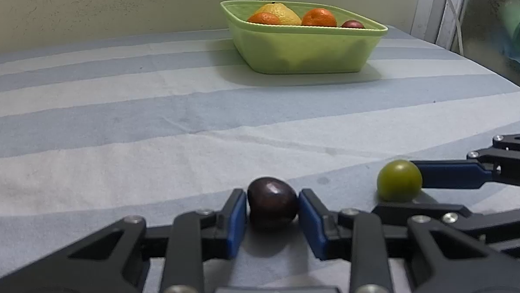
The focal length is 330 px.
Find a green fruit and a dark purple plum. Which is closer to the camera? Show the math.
Green fruit: at (398, 180), depth ≈ 17.1 cm
Dark purple plum: at (272, 203), depth ≈ 14.6 cm
Compare the depths: 14.6 < 17.1
Closer: dark purple plum
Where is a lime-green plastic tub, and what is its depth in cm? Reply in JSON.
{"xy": [302, 49], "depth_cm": 31.2}
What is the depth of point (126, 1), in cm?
42.1
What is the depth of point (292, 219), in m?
0.150
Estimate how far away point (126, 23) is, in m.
0.438
